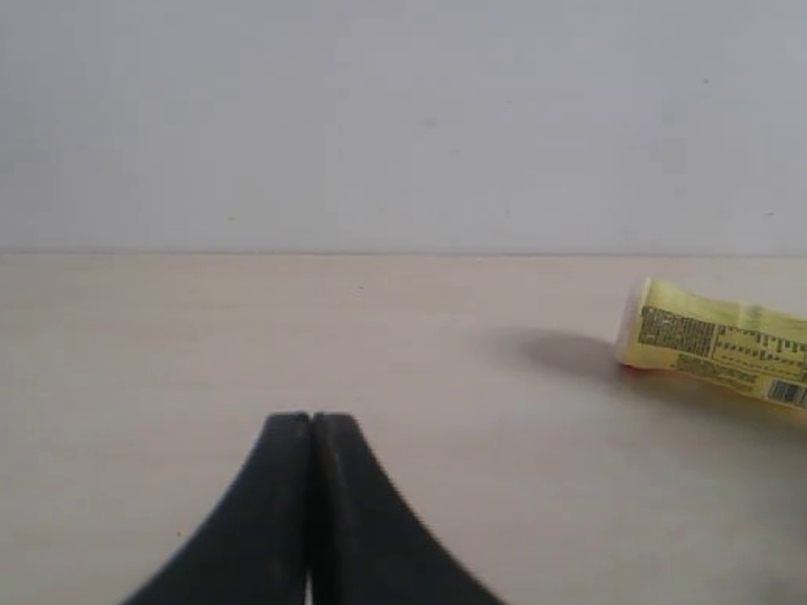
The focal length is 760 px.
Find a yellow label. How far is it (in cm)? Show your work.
Location: (751, 350)
Edge pixels: (713, 380), (733, 303)
Size in the image = √((733 - 713)² + (380 - 303)²) = 80 px
Physical size ≈ 5.3 cm
Distance = focal length · physical size / size in the image = 760 · 5.3 / 80 = 50.4 cm
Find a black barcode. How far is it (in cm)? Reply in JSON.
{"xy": [782, 392], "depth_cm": 49.8}
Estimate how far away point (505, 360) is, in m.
0.55
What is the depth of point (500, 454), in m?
0.46
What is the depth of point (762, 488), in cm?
43.3
